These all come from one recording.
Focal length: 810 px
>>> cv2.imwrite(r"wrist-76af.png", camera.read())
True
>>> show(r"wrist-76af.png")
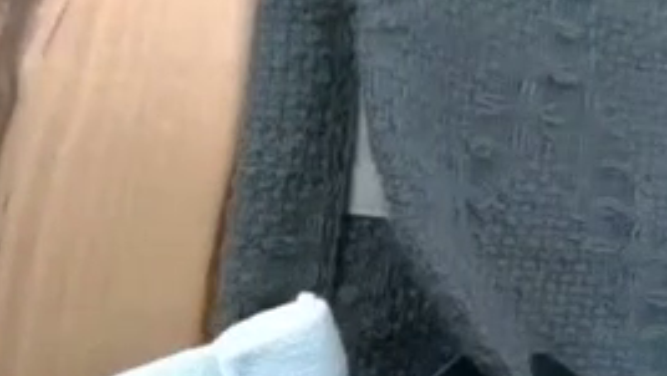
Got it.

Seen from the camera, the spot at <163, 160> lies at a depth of eleven centimetres.
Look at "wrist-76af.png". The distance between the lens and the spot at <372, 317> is eleven centimetres.
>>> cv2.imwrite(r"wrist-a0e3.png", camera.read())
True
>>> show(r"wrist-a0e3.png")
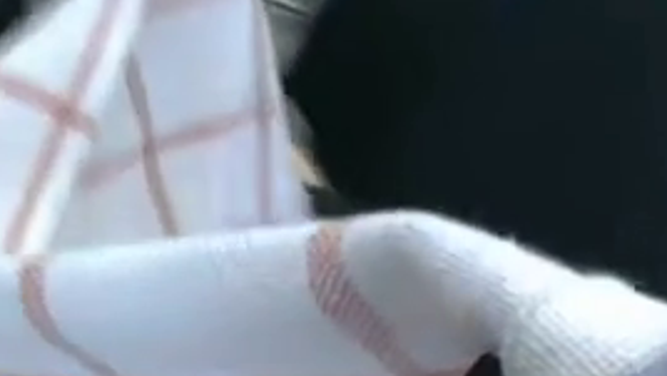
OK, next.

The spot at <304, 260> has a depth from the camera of twelve centimetres.
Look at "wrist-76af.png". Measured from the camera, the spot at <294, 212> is eleven centimetres away.
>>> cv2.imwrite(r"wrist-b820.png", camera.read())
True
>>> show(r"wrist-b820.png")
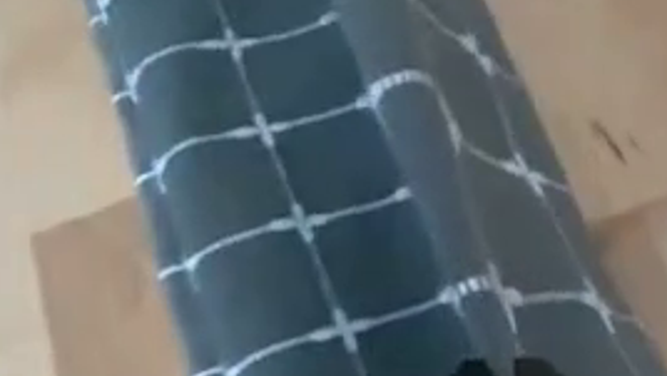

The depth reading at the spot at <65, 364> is twenty-two centimetres.
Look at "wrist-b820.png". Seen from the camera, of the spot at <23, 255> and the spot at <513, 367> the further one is the spot at <23, 255>.
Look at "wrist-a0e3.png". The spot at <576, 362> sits nine centimetres from the camera.
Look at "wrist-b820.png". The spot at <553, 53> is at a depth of twenty-three centimetres.
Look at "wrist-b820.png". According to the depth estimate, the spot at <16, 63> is twenty-six centimetres from the camera.
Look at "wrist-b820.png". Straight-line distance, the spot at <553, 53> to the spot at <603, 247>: six centimetres.
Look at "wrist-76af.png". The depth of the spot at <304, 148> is eleven centimetres.
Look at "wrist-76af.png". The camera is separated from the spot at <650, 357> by twelve centimetres.
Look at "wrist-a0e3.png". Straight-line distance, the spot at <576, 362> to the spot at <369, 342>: five centimetres.
